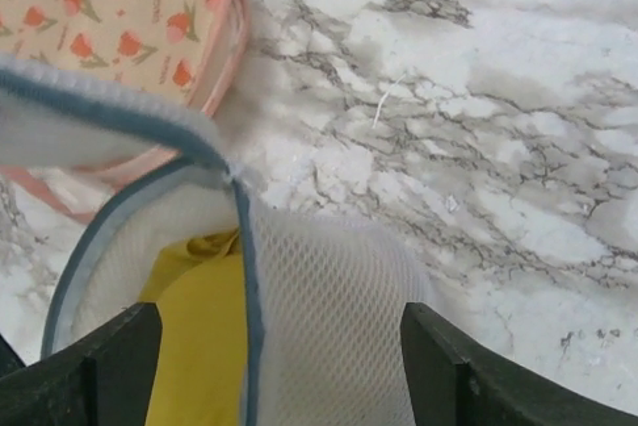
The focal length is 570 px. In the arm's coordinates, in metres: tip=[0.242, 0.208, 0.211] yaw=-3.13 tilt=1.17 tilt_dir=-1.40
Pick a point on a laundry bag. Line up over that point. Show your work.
Laundry bag: at (130, 15)
Spot straight below the gripper: (408, 356)
Error right in the picture ≈ -0.187 m
Error up in the picture ≈ 0.255 m
Picture right, in the arm's axes = (cos(yaw), sin(yaw)) = (cos(-3.13), sin(-3.13)) = (-1.000, -0.012)
Picture up, in the arm's axes = (-sin(yaw), cos(yaw)) = (0.012, -1.000)
Move = error right * picture right + error up * picture up = -0.187 * (-1.000, -0.012) + 0.255 * (0.012, -1.000) = (0.190, -0.253) m
Goal = tip + move = (0.242, 0.208) + (0.190, -0.253) = (0.432, -0.045) m
Length of the move = sqrt(0.190^2 + (-0.253)^2) = 0.316 m
Lined up already (within 0.02 m)? 0.316 >= 0.02, so no
